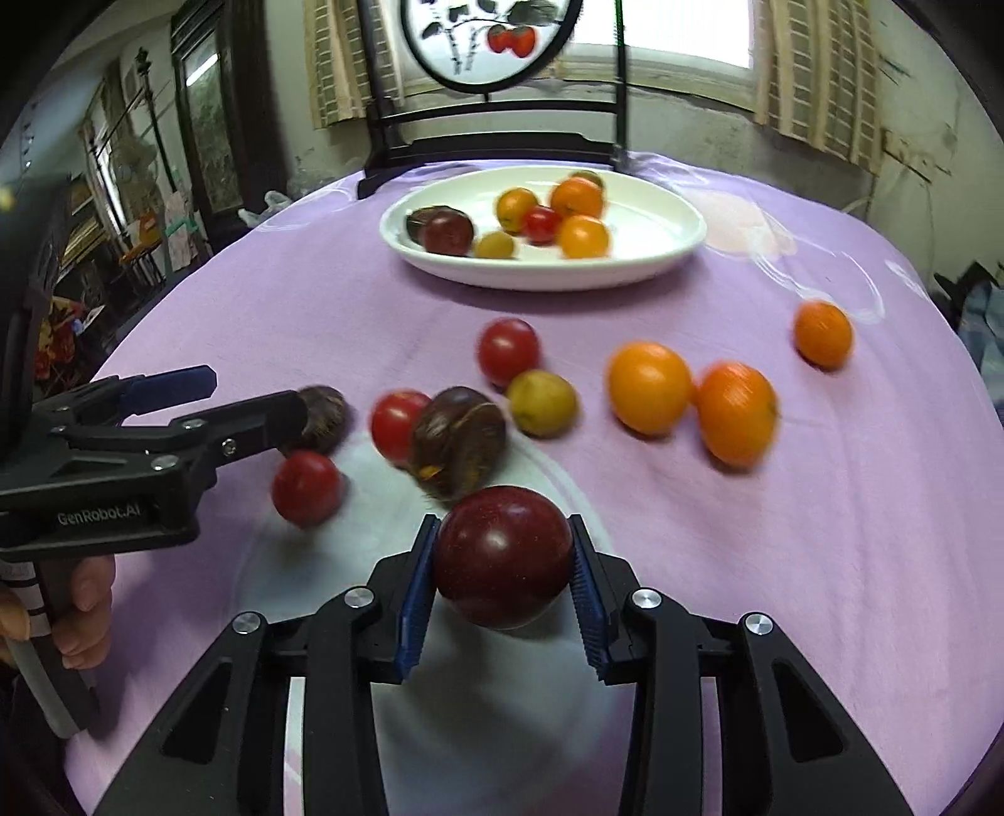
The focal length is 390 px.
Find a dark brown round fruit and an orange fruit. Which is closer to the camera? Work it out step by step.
Dark brown round fruit: at (503, 545), depth ~ 9.0 cm
Orange fruit: at (650, 386), depth ~ 14.3 cm
Compare the depths: 9.0 < 14.3
Closer to the camera: dark brown round fruit
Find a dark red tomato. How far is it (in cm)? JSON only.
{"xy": [308, 486], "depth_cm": 13.4}
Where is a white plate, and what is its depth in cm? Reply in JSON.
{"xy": [657, 228], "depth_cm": 27.6}
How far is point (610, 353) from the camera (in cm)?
19.5
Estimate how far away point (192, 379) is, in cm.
15.7
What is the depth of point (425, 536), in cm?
10.3
